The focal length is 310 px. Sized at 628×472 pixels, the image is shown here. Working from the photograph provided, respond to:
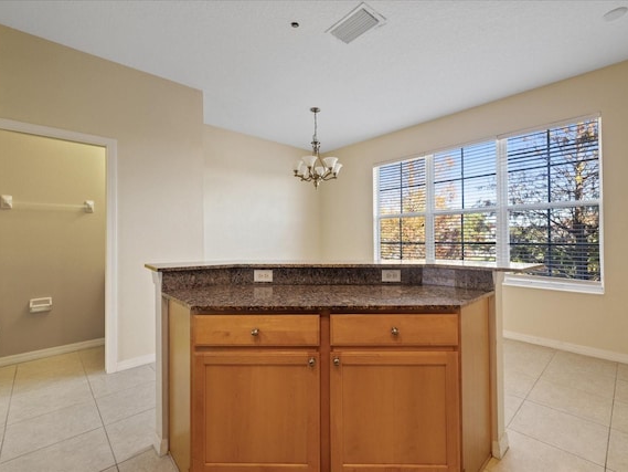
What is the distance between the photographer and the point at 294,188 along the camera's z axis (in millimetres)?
5668

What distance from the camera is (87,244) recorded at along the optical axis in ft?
12.0

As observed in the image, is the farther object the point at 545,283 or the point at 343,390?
the point at 545,283

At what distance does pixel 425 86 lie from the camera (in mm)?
3307

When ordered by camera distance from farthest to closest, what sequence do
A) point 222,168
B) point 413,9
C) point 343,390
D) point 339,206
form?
point 339,206, point 222,168, point 413,9, point 343,390

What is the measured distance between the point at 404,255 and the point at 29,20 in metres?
4.68

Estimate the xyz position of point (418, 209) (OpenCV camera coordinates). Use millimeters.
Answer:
(1594, -400, 4545)

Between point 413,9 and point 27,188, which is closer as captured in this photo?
point 413,9

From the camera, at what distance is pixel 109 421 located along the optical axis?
2.09m

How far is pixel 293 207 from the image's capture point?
566 cm

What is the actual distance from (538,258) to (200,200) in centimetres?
386

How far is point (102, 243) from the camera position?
374 cm

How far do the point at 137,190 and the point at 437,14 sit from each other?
3026mm

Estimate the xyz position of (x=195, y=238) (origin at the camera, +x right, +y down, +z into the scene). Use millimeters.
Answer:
(-1299, 24, 3473)

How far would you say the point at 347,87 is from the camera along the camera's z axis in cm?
339

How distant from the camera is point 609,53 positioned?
8.53 feet

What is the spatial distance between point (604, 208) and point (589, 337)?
4.23ft

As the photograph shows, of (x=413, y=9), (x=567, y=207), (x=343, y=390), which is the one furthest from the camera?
(x=567, y=207)

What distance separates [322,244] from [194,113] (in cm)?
332

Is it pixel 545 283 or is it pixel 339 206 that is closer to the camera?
pixel 545 283

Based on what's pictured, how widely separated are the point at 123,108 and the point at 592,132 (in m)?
4.62

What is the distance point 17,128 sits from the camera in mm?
2544

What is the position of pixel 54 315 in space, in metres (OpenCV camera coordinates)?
(-2.74, 0.84, 3.41)
